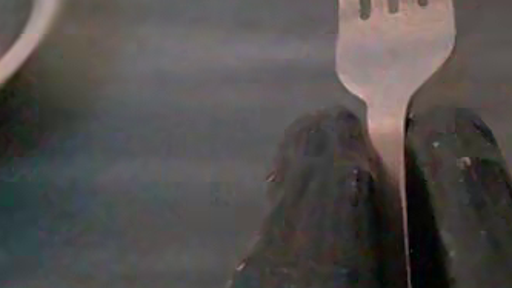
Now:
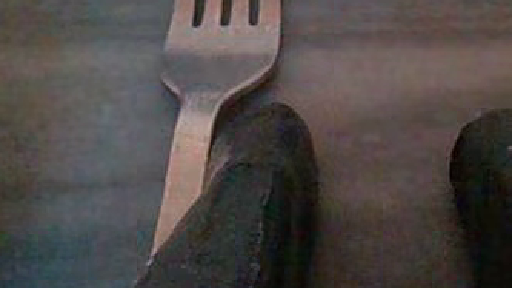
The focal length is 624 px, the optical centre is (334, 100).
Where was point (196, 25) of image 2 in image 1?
moved
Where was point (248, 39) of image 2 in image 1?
moved
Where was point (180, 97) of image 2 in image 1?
moved
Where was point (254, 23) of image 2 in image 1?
moved
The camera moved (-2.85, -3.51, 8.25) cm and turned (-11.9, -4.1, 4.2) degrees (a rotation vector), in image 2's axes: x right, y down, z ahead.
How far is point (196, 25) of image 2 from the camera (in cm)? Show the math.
In image 1: it moved, so can't triangulate
Estimated depth ≈ 12.9 cm
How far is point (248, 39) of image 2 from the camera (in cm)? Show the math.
In image 1: it moved, so can't triangulate
Estimated depth ≈ 12.4 cm
